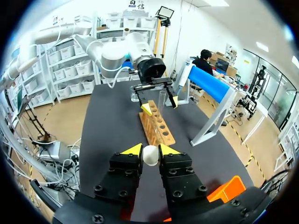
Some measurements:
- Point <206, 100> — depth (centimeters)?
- 218.4 centimeters.
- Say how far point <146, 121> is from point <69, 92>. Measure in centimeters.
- 228.9 centimeters.
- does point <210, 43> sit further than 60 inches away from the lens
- Yes.
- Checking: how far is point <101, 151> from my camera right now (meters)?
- 0.329 meters.
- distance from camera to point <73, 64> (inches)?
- 54.2 inches.
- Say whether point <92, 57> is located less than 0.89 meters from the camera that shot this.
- Yes.
